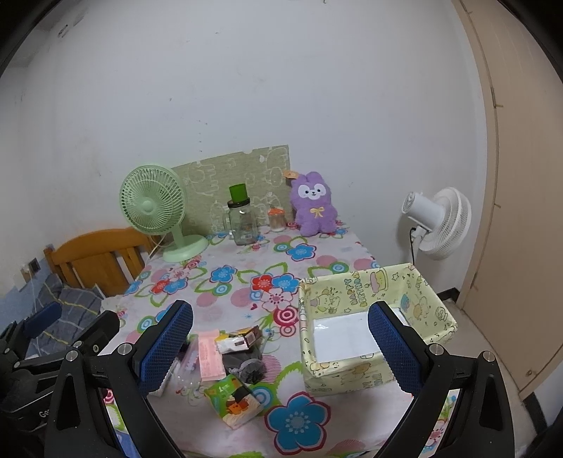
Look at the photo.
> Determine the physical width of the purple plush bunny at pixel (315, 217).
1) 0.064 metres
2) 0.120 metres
2) 0.120 metres
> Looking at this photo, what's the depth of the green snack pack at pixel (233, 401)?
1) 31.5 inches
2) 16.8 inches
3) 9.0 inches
3) 9.0 inches
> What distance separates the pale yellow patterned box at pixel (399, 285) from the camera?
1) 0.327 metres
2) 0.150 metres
1) 0.327 metres
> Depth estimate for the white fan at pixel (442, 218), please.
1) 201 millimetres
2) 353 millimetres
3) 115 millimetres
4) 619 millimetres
4) 619 millimetres
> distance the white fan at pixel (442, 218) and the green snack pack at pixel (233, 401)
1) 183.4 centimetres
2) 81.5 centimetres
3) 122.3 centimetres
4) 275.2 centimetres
2) 81.5 centimetres
